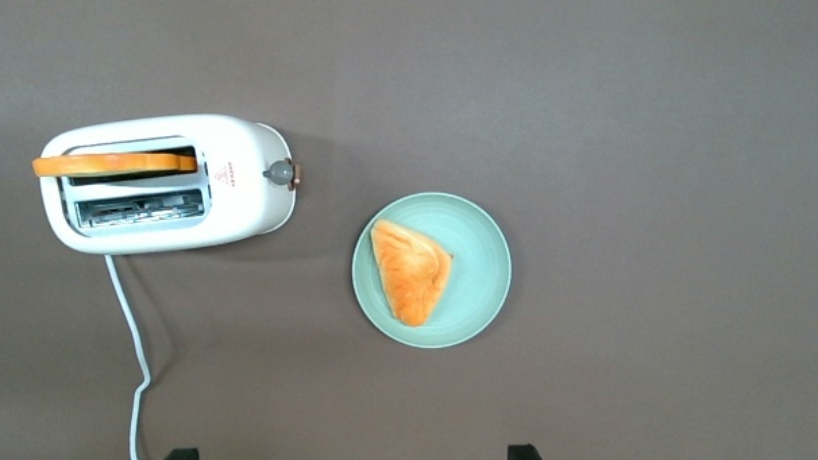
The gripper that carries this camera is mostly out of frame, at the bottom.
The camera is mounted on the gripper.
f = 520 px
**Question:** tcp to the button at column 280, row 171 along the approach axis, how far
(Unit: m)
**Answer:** 0.38 meters

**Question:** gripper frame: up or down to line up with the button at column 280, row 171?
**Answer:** up

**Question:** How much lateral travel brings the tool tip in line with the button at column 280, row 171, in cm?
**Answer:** left: 10 centimeters

